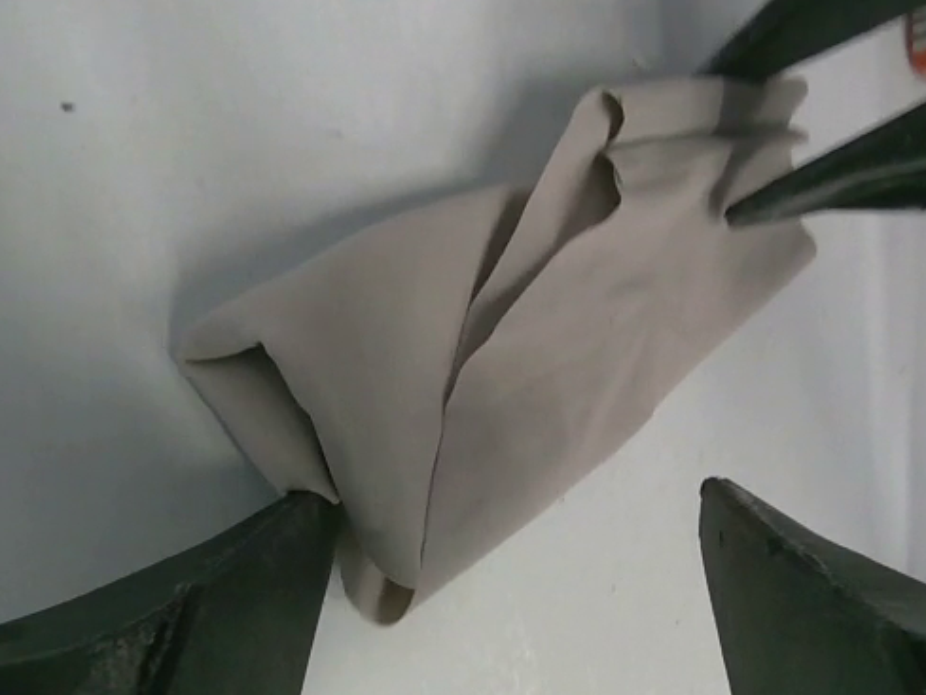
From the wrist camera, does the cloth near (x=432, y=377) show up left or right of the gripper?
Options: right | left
left
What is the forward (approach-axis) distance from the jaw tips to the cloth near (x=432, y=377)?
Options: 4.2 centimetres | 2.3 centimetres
2.3 centimetres
